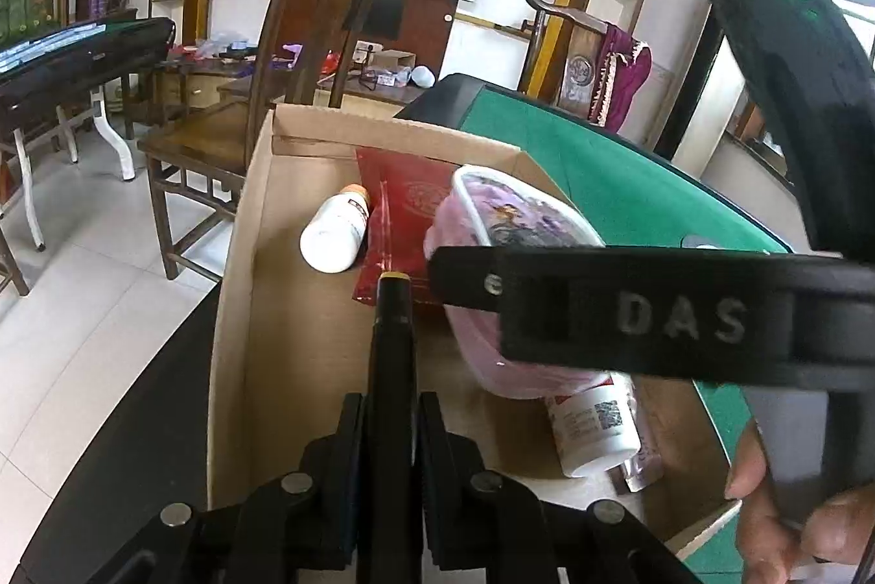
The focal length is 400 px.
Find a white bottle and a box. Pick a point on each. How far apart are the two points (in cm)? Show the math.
White bottle: at (332, 240), depth ≈ 17.7 cm
Box: at (293, 333), depth ≈ 16.8 cm
Offset in the image plane ≈ 4.4 cm
Depth offset = 17.7 − 16.8 = 0.9 cm
Total distance = √(offset in the image plane² + depth offset²) = √(4.4² + 0.9²) = 4.5 cm
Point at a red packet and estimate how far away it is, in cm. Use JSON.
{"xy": [408, 187], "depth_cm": 22.1}
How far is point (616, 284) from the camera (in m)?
0.059
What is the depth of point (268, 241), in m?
0.204
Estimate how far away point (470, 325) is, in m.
0.124
